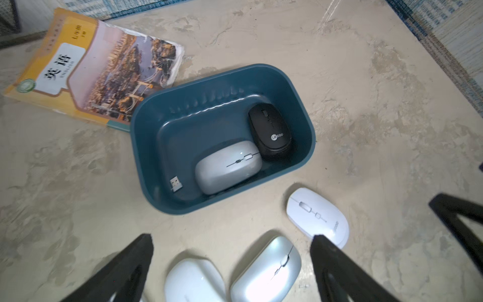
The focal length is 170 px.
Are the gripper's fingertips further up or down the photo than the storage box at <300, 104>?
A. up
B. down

B

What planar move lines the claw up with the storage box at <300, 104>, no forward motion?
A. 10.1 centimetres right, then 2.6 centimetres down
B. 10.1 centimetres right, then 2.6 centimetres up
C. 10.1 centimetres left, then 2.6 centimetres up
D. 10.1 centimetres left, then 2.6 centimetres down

B

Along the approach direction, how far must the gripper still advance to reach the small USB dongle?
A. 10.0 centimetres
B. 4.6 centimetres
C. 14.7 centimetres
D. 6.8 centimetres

C

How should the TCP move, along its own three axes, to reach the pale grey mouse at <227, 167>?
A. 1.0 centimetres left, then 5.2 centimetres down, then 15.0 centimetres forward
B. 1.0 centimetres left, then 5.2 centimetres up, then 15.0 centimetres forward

A

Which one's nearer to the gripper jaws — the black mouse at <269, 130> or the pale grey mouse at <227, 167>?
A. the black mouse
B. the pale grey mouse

B

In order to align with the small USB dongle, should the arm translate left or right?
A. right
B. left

B

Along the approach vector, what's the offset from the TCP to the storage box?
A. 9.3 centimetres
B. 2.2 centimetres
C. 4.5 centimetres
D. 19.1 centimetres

D

